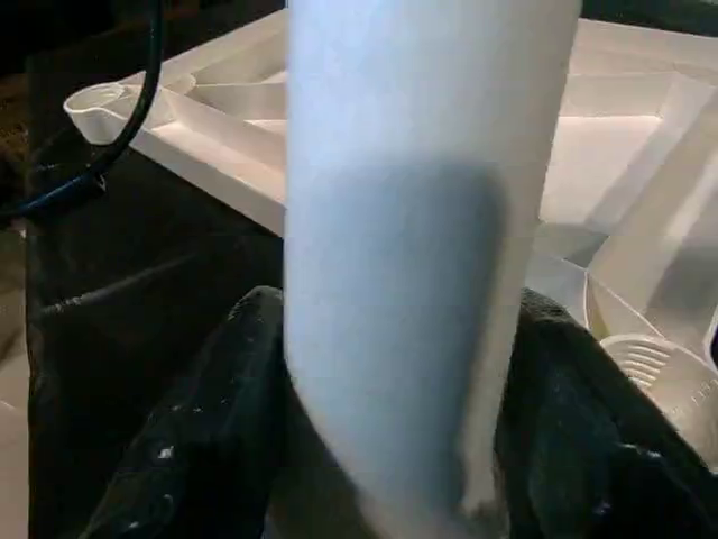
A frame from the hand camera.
### In terms of distance from the camera, does the point at (431, 154) exceed the point at (693, 193)? (Y/N)
N.

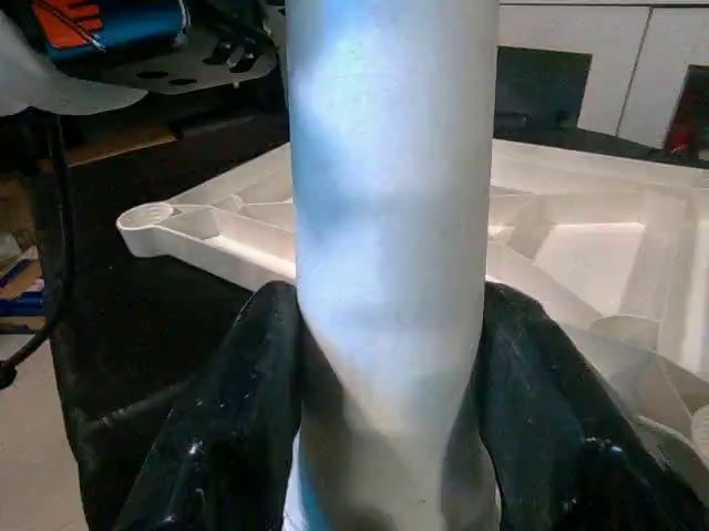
### In terms of distance from the camera, does the point at (418, 102) exceed the point at (458, 486)? (Y/N)
N.

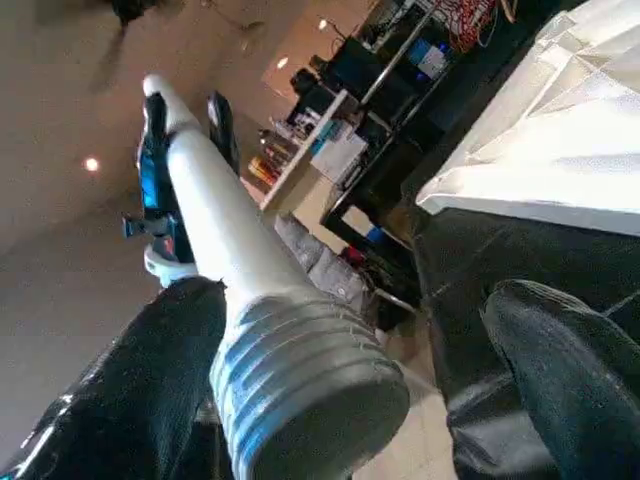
### In terms of distance from the camera, does the point at (543, 455) exceed the point at (561, 285)? (Y/N)
N.

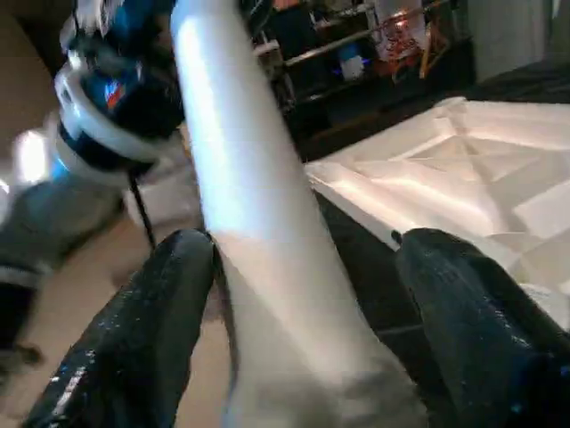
### In terms of distance from the camera, does the point at (436, 144) exceed the point at (403, 307)? (Y/N)
Y.

